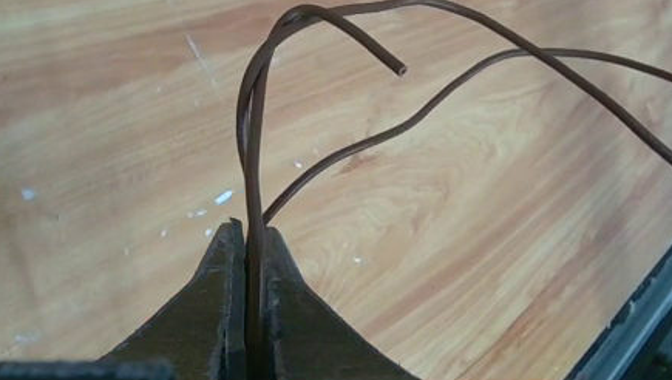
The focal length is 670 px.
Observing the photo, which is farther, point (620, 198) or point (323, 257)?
point (620, 198)

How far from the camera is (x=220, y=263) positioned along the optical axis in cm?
11.5

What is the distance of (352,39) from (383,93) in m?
0.030

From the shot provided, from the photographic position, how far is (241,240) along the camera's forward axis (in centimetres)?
13.0

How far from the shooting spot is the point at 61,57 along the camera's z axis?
0.591 feet

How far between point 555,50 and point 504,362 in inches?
7.31

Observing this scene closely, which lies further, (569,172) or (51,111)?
(569,172)

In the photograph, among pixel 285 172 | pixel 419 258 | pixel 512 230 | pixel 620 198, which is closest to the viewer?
pixel 285 172

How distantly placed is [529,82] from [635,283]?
0.236 metres

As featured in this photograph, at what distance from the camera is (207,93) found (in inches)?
8.69

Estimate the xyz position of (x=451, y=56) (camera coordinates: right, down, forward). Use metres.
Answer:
(0.056, -0.066, 0.334)

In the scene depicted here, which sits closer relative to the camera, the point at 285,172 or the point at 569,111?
the point at 285,172

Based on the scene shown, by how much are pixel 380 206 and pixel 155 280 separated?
0.387ft

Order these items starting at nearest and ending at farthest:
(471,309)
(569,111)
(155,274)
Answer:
(155,274)
(471,309)
(569,111)

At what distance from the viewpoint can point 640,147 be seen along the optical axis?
0.541 m

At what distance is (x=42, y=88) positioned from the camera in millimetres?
177

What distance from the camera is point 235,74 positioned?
0.230 meters

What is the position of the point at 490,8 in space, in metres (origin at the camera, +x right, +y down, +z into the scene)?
(0.080, -0.096, 0.359)

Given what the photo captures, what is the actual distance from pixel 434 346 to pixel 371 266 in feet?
0.226

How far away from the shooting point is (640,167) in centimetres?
54.3

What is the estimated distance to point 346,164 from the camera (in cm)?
27.8

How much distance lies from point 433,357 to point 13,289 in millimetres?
217

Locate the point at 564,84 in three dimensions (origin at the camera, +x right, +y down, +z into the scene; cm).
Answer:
(14.1, -6.6, 43.2)
